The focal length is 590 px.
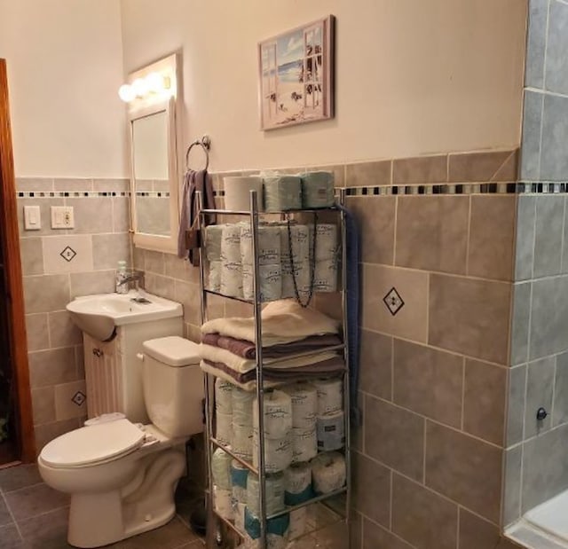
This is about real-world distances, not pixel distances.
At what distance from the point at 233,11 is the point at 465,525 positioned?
1.89 m

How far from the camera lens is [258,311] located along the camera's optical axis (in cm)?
165

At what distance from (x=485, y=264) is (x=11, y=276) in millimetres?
2359

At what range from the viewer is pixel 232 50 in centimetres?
224

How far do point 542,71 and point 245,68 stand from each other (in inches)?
45.6

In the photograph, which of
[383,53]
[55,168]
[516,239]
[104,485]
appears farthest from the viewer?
[55,168]

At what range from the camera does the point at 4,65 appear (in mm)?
2785

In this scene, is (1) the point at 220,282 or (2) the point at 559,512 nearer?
(2) the point at 559,512

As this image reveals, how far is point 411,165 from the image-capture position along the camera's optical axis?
1577mm

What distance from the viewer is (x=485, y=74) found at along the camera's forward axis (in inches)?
54.5

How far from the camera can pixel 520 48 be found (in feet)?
4.30

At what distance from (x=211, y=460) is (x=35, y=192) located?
170 centimetres

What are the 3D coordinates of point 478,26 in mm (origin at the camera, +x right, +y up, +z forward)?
(459, 585, 1386)

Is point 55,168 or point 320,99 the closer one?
point 320,99

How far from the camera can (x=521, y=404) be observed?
4.75 feet

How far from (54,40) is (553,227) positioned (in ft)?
8.27

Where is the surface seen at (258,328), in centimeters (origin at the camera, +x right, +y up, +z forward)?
(-7, -15, 166)

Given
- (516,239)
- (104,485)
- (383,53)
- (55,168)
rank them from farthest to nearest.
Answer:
(55,168) > (104,485) > (383,53) > (516,239)

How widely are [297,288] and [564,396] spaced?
2.57 ft

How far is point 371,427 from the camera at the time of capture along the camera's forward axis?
1.80m

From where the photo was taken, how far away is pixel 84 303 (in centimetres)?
292

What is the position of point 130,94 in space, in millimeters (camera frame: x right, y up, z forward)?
(-757, 886, 2893)

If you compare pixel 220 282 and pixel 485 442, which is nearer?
pixel 485 442
